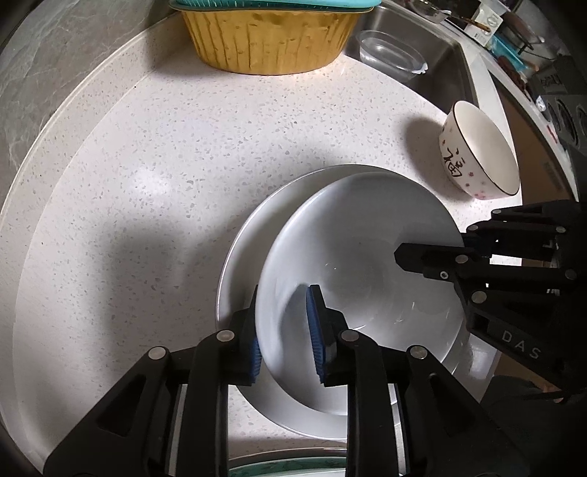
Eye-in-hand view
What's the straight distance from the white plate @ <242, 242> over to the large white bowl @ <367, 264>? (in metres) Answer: Approximately 0.079 metres.
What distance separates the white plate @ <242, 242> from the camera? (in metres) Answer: Approximately 0.123 metres.
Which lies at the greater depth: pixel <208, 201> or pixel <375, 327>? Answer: Pixel <208, 201>.
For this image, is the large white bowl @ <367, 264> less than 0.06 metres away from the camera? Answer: No.
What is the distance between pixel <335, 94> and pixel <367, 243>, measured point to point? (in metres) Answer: Approximately 0.175 metres.
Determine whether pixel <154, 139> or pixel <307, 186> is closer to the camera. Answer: Pixel <307, 186>.
